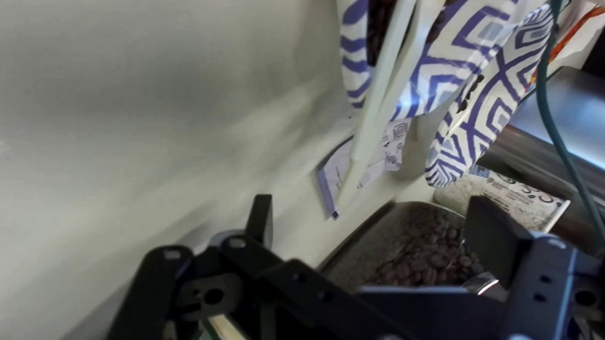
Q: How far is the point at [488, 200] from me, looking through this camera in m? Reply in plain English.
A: Depth: 0.150 m.
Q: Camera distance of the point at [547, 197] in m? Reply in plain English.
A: Roughly 0.376 m.
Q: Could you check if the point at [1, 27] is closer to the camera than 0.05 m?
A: No.
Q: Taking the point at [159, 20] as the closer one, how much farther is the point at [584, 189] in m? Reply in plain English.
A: Close to 0.265 m.
